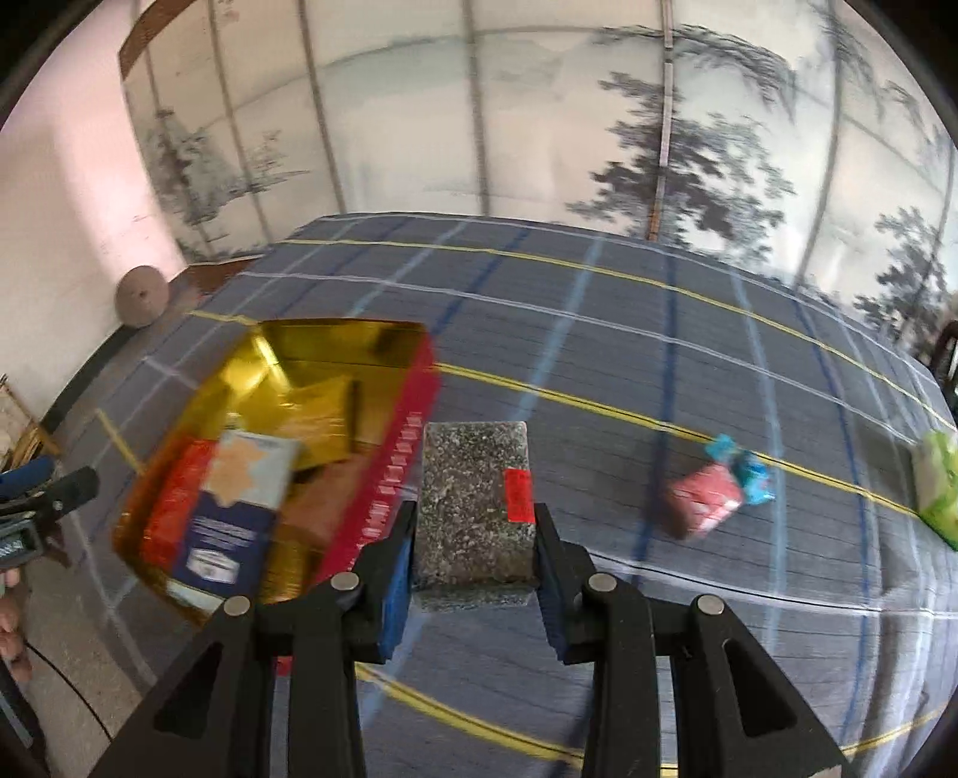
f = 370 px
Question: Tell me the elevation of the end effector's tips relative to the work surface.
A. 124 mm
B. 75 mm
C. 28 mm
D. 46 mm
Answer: B

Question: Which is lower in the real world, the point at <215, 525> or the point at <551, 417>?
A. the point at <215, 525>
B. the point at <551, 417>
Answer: B

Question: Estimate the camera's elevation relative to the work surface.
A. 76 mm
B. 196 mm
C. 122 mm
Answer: B

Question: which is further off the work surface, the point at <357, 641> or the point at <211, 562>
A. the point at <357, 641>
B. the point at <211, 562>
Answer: A

